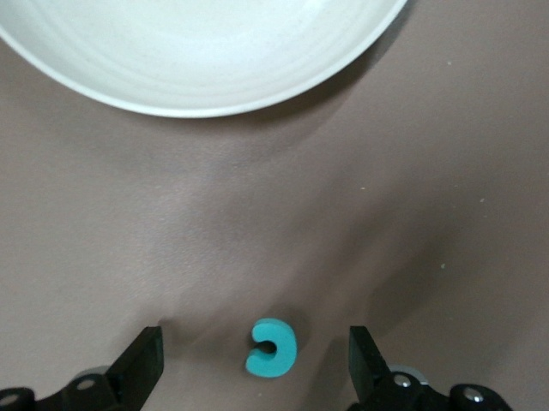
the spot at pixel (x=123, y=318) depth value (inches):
6.1
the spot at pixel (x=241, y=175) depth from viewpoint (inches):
6.2
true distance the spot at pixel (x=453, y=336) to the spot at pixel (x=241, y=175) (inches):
5.0
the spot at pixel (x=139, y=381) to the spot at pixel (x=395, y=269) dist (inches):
4.7
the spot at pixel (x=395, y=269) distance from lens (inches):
6.2
